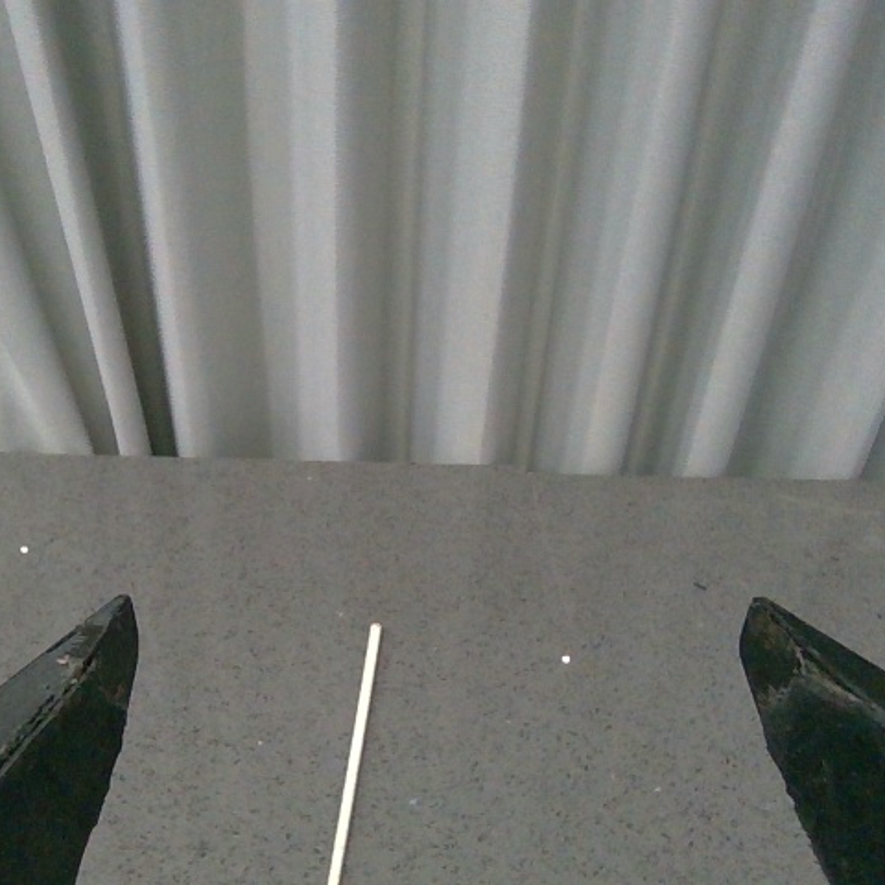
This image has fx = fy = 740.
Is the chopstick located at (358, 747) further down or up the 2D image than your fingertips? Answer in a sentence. The chopstick located at (358, 747) is further down in the 2D image.
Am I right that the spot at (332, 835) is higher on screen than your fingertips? No.
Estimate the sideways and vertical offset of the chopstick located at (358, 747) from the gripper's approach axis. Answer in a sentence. To center the chopstick located at (358, 747) on the tool axis, the gripper moves 0.012 m left and 0.284 m down.
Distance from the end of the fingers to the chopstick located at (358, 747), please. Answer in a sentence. Measured at the fingertips, my distance to the chopstick located at (358, 747) is 0.348 m.
